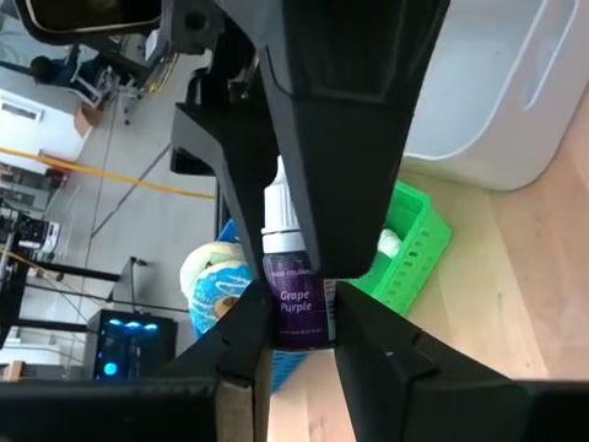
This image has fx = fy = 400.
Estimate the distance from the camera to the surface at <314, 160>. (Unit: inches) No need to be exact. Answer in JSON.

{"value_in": 3}

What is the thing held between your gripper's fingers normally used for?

Colouring food

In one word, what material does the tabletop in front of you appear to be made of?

Wood

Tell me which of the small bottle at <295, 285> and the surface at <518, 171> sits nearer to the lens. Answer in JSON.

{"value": "small bottle at <295, 285>"}

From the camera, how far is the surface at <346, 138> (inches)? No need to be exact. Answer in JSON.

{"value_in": 3}

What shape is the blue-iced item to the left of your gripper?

A ring, like a donut

